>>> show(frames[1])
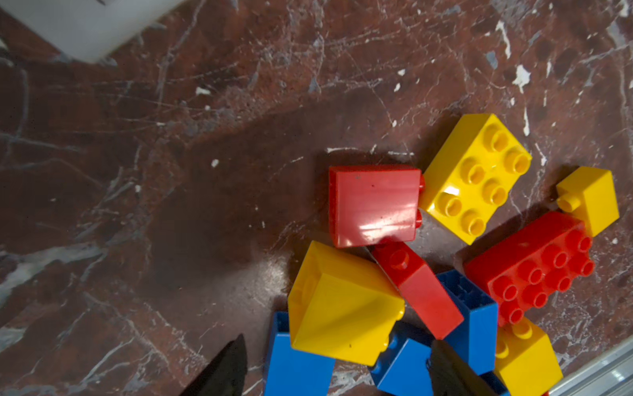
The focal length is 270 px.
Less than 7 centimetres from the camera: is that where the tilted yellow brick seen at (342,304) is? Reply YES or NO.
NO

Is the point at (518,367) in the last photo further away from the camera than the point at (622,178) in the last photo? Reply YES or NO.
NO

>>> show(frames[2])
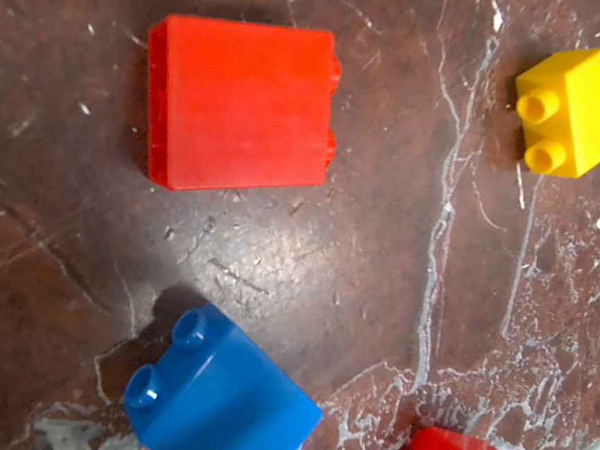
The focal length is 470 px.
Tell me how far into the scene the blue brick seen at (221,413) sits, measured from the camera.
10.8 centimetres

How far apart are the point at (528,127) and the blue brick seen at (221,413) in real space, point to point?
12.8 centimetres

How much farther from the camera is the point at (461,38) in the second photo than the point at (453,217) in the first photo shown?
3.1 centimetres

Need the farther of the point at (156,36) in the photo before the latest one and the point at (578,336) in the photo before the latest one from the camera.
the point at (578,336) in the photo before the latest one

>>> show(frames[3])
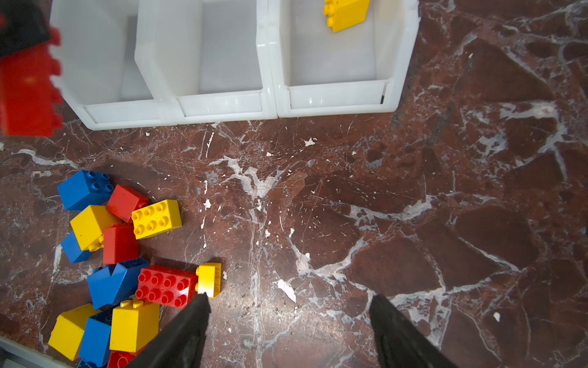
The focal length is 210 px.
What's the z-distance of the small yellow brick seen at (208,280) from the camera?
22.8 centimetres

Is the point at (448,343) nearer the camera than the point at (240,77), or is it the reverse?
the point at (448,343)

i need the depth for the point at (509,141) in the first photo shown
11.2 centimetres

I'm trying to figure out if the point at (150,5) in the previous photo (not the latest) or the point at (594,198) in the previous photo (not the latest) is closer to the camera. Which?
the point at (150,5) in the previous photo (not the latest)

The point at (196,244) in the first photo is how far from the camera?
12.2 centimetres

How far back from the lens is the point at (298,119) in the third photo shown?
24.9 centimetres

